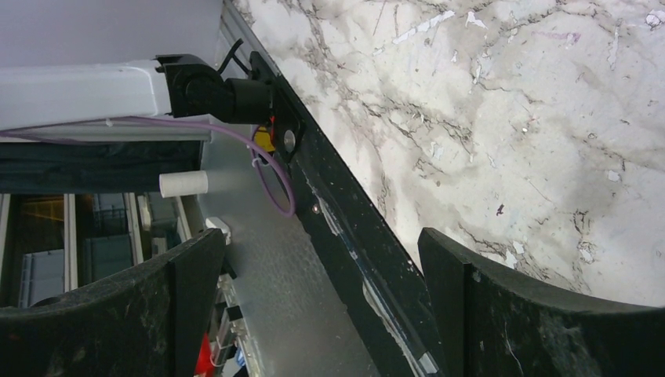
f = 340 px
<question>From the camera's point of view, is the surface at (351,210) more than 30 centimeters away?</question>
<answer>Yes</answer>
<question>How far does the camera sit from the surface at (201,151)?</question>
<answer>The picture puts the surface at (201,151) at a depth of 89.0 centimeters.</answer>
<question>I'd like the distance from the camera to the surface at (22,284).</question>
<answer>The surface at (22,284) lies at roughly 170.7 centimeters from the camera.</answer>
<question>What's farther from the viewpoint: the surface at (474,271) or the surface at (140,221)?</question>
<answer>Measured from the camera, the farther of the surface at (474,271) and the surface at (140,221) is the surface at (140,221).</answer>
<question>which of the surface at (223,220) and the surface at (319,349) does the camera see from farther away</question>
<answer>Of the two, the surface at (223,220) and the surface at (319,349), the farther is the surface at (223,220).</answer>
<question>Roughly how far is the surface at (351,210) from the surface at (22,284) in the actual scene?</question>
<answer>Going straight from the surface at (351,210) to the surface at (22,284) covers 214.1 centimeters.</answer>
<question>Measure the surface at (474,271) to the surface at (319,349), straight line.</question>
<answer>The surface at (319,349) lies at a distance from the surface at (474,271) of about 40.8 centimeters.</answer>
